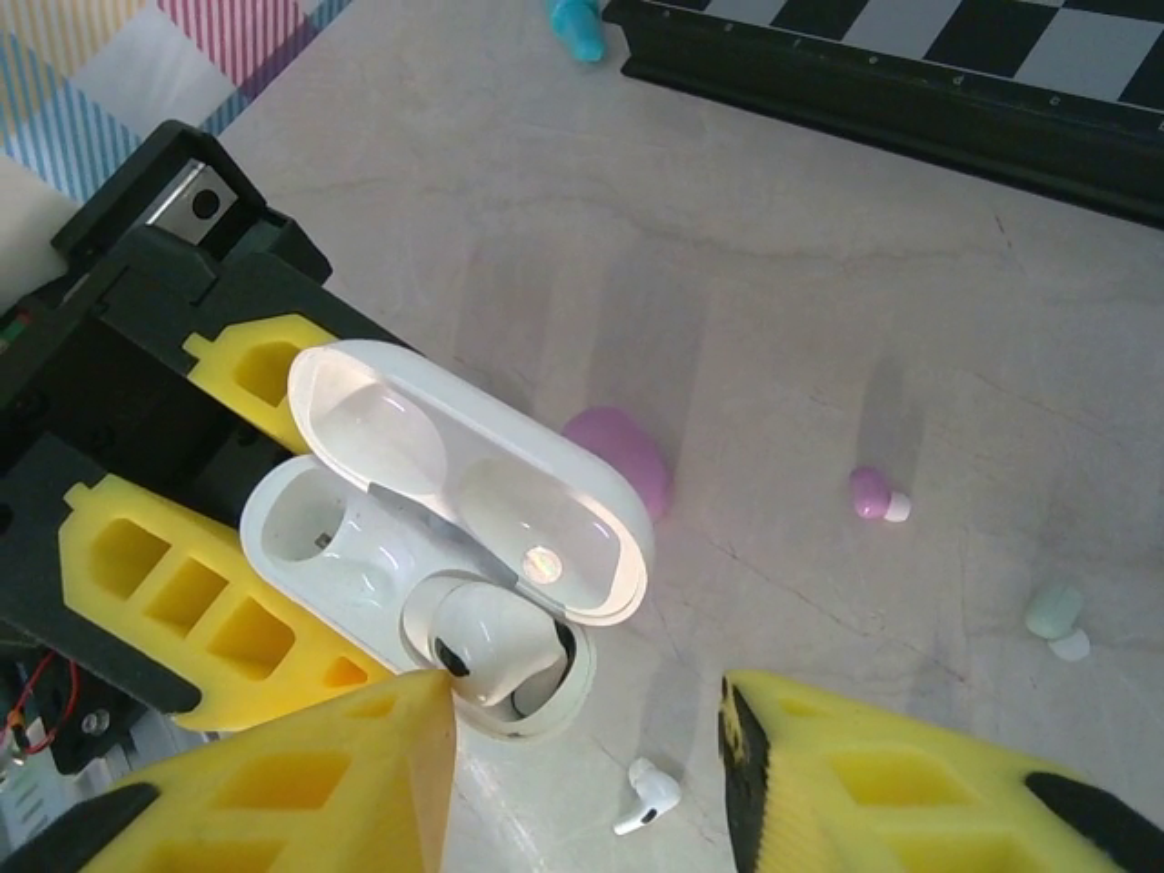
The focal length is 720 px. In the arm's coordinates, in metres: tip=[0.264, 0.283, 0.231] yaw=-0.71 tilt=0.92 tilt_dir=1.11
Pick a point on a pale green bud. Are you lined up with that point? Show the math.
Pale green bud: pixel (1055, 617)
Spot straight below the gripper: (592, 709)
Error right in the image: about 0.111 m
Error up in the image: about 0.039 m
Image right, in the arm's axes = (cos(yaw), sin(yaw)) = (cos(-0.71), sin(-0.71)) = (0.758, -0.652)
Image up, in the arm's axes = (-sin(yaw), cos(yaw)) = (0.652, 0.758)
Move = error right * image right + error up * image up = 0.111 * (0.758, -0.652) + 0.039 * (0.652, 0.758) = (0.110, -0.043) m
Goal = tip + move = (0.264, 0.283) + (0.110, -0.043) = (0.374, 0.240) m
Length of the move = sqrt(0.110^2 + (-0.043)^2) = 0.118 m
Lined up (within 0.02 m)? 0.118 >= 0.02, so no
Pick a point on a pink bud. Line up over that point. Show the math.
Pink bud: pixel (873, 493)
Spot straight below the gripper: (592, 709)
Error right in the image: about 0.059 m
Error up in the image: about 0.091 m
Image right, in the arm's axes = (cos(yaw), sin(yaw)) = (cos(-0.71), sin(-0.71)) = (0.758, -0.652)
Image up, in the arm's axes = (-sin(yaw), cos(yaw)) = (0.652, 0.758)
Move = error right * image right + error up * image up = 0.059 * (0.758, -0.652) + 0.091 * (0.652, 0.758) = (0.104, 0.031) m
Goal = tip + move = (0.264, 0.283) + (0.104, 0.031) = (0.368, 0.314) m
Length of the move = sqrt(0.104^2 + 0.031^2) = 0.109 m
Lined up to begin with (within 0.02 m)? 0.109 >= 0.02, so no
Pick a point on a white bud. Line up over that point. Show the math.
White bud: pixel (646, 792)
Spot straight below the gripper: (592, 709)
Error right in the image: about -0.045 m (as if seen from straight overhead; perspective puts the point's pixel right of the landing spot)
Error up in the image: about -0.019 m
Image right, in the arm's axes = (cos(yaw), sin(yaw)) = (cos(-0.71), sin(-0.71)) = (0.758, -0.652)
Image up, in the arm's axes = (-sin(yaw), cos(yaw)) = (0.652, 0.758)
Move = error right * image right + error up * image up = -0.045 * (0.758, -0.652) + (-0.019) * (0.652, 0.758) = (-0.046, 0.015) m
Goal = tip + move = (0.264, 0.283) + (-0.046, 0.015) = (0.218, 0.298) m
Length of the move = sqrt((-0.046)^2 + 0.015^2) = 0.048 m
Lined up to begin with (within 0.02 m)? 0.048 >= 0.02, so no
